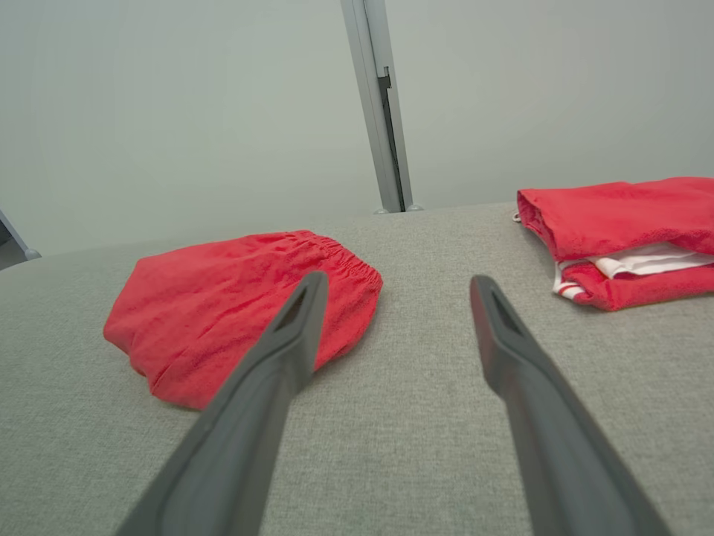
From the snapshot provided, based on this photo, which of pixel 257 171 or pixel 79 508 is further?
pixel 257 171

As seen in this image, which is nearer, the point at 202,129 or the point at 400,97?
the point at 400,97

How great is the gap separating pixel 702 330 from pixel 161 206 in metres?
0.965

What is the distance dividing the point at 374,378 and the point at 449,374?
0.046 m

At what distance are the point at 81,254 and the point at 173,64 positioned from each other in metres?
0.380

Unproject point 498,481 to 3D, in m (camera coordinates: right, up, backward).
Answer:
(0.066, -0.100, -0.162)

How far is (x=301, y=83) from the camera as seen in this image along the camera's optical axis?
655 mm

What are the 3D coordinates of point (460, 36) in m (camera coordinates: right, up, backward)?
(0.164, 0.372, -0.558)

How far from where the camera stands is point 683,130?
54.2 cm

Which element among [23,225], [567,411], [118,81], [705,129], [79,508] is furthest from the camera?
[23,225]

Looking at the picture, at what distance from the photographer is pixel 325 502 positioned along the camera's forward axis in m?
0.175

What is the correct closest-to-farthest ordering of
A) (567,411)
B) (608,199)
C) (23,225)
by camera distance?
(567,411) → (608,199) → (23,225)

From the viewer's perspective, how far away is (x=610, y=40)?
505mm

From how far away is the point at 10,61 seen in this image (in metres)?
0.757

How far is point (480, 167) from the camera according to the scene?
666 mm

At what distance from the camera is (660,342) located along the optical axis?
0.647 ft

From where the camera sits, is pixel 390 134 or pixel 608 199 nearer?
pixel 608 199

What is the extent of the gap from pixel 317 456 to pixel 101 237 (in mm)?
1011

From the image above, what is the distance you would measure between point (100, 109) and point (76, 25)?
0.148m

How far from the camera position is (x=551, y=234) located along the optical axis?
26.6 centimetres

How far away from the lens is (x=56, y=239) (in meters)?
1.021

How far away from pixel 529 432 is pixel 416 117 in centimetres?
65.8

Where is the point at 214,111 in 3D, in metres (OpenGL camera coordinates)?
(-0.270, 0.300, -0.722)
